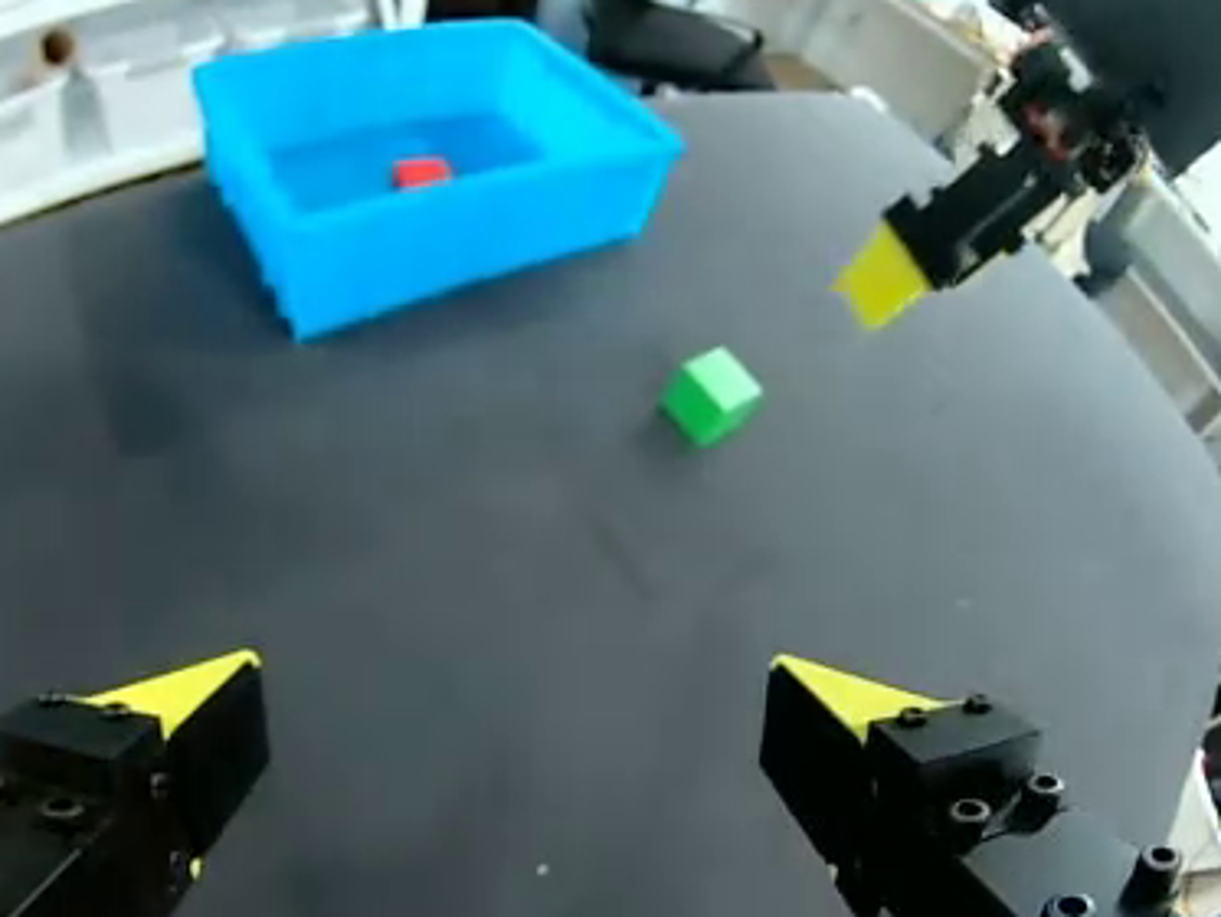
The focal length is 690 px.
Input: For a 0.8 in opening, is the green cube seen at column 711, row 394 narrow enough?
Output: no
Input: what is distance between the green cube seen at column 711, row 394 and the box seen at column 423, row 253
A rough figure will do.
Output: The Euclidean distance from the green cube seen at column 711, row 394 to the box seen at column 423, row 253 measures 6 in.
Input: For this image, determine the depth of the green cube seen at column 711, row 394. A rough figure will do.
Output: The camera sees the green cube seen at column 711, row 394 at a depth of 12 in.
